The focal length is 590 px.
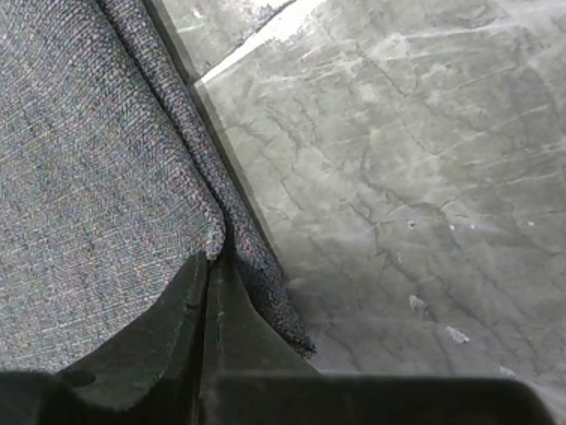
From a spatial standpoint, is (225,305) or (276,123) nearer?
(225,305)

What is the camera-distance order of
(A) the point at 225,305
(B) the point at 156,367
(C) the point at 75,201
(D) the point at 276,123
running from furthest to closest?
(C) the point at 75,201, (D) the point at 276,123, (A) the point at 225,305, (B) the point at 156,367

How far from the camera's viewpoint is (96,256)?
16.2cm

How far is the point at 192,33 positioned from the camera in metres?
0.132

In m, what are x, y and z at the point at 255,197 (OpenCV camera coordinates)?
(-0.007, -0.004, 0.142)

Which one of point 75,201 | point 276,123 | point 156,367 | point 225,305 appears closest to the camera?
point 156,367

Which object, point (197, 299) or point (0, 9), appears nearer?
point (197, 299)

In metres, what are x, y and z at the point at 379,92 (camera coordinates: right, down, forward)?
(0.019, -0.025, 0.122)

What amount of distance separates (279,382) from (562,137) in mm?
97

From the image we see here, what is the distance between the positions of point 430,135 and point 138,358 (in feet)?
0.240

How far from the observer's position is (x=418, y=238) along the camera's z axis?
131 mm

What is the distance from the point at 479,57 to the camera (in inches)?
4.44

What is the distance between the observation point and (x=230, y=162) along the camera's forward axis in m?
0.141

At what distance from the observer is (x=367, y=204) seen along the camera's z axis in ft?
0.434

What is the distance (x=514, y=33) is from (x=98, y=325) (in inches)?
5.19

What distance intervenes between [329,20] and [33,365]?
14.6 centimetres

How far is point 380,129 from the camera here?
0.125 meters

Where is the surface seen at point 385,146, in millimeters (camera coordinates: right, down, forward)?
(21, -14, 126)

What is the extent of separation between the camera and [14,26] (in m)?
0.142

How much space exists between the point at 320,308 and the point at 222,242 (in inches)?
1.16

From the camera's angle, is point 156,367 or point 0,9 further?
point 0,9

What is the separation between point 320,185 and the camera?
135mm

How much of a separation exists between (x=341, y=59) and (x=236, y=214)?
0.043 metres
